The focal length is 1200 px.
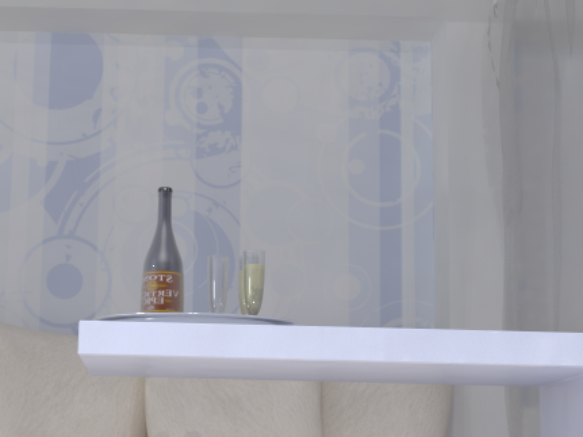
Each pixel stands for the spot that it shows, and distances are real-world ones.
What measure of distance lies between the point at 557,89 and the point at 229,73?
116 centimetres

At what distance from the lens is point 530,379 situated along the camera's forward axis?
2563mm

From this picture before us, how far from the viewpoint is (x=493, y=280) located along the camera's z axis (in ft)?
11.8

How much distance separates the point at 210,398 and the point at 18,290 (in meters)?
0.78

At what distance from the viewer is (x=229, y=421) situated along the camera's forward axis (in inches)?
127

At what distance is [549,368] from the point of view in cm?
235

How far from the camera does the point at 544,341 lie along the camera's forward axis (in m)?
2.33

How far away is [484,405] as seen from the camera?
139 inches

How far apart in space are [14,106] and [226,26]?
0.72 metres

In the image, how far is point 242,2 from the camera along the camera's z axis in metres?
3.72

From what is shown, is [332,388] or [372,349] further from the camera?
[332,388]

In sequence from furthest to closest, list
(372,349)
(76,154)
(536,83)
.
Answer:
(76,154)
(536,83)
(372,349)

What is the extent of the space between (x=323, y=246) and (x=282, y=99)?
1.62 ft

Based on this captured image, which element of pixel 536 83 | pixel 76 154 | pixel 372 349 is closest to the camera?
pixel 372 349

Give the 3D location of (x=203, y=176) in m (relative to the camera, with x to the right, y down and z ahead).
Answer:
(-0.28, -0.13, 3.79)

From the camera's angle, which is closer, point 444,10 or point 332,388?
point 332,388

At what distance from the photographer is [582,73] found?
2.94 m

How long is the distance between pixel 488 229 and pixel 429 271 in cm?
26

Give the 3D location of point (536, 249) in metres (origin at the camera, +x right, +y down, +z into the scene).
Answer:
(0.63, 0.08, 3.22)

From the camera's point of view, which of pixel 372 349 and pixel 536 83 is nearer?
pixel 372 349

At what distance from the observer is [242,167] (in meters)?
3.81

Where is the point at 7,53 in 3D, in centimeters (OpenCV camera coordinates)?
(-91, -53, 382)

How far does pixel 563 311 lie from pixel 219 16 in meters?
1.47
